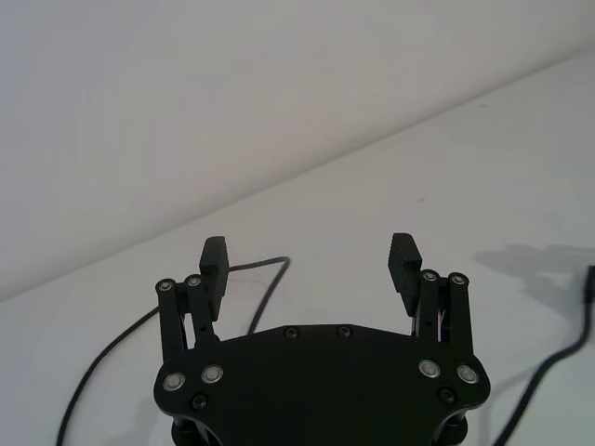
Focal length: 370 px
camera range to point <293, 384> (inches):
4.2
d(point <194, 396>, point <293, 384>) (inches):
1.1
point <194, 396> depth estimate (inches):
4.1
